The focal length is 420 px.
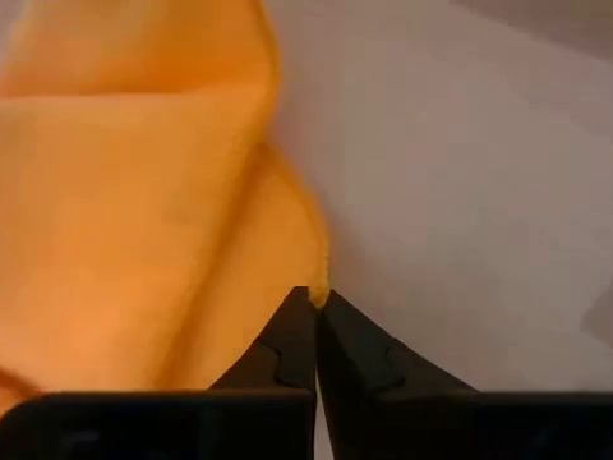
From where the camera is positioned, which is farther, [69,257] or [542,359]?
[69,257]

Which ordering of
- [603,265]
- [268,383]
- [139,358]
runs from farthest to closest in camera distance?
[139,358] → [603,265] → [268,383]

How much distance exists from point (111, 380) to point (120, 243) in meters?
0.05

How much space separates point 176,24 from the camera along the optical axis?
0.15 meters

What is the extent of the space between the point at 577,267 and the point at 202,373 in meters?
0.12

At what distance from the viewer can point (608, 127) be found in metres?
0.12

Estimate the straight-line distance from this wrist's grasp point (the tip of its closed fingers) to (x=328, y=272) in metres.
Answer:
0.02

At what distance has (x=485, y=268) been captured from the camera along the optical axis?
120mm

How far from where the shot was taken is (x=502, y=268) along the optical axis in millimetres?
119

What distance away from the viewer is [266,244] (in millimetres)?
143

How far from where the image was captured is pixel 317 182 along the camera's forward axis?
13.9cm

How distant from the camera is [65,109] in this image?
15.2 centimetres

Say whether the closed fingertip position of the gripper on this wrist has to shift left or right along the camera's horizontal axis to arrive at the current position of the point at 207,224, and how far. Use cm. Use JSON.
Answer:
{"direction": "left", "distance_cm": 3.9}

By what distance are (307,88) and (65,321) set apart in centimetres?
12.2

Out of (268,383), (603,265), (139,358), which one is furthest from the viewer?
(139,358)

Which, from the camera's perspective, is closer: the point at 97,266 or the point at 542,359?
the point at 542,359

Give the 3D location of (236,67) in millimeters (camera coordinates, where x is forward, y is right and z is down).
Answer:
(150, -26, -60)

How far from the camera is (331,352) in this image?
84 mm

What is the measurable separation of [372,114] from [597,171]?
6.5 centimetres

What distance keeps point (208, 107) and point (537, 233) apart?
0.370 feet

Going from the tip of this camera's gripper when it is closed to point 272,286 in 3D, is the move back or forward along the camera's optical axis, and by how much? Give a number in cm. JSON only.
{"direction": "forward", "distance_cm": 3.2}

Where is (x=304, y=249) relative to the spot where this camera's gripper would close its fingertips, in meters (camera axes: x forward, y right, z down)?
(0.030, -0.005, -0.012)

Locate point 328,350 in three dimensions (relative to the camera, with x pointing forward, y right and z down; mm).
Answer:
(85, 4, 25)

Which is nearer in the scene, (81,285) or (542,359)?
(542,359)

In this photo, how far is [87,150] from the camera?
15.0 centimetres

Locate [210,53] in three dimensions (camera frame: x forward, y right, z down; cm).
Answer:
(15.1, -3.6, -6.5)
